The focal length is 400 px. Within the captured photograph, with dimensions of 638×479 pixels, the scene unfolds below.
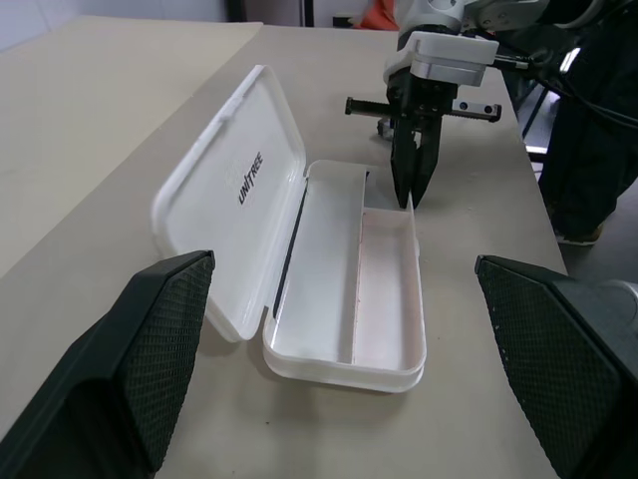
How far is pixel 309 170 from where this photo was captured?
345mm

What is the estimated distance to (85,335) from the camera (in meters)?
0.063

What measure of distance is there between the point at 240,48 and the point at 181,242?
552mm

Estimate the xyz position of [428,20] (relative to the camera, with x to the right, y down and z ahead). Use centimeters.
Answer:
(7.9, -16.0, 28.2)

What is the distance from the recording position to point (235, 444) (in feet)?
0.633

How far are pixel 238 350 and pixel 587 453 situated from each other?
0.634 feet

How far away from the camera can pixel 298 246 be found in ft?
0.942

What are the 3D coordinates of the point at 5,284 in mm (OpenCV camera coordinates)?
(-215, 31, 265)

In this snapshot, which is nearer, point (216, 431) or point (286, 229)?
point (216, 431)

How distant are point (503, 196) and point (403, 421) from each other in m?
0.220

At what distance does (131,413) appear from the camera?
0.060m

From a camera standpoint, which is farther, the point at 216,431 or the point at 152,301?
the point at 216,431

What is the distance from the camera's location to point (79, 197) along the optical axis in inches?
13.23

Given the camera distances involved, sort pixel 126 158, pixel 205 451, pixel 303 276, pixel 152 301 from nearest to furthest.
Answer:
pixel 152 301, pixel 205 451, pixel 303 276, pixel 126 158

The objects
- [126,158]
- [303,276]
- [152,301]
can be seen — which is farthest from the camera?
[126,158]

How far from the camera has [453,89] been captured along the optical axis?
11.29 inches

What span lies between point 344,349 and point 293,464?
0.219 feet

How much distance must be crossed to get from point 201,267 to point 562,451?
0.082 metres

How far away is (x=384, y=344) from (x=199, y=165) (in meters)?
0.144

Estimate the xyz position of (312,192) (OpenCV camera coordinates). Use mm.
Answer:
(-6, -41, 332)

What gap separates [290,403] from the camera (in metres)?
0.207

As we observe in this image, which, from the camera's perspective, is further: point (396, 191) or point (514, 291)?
point (396, 191)

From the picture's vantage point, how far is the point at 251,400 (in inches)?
8.20
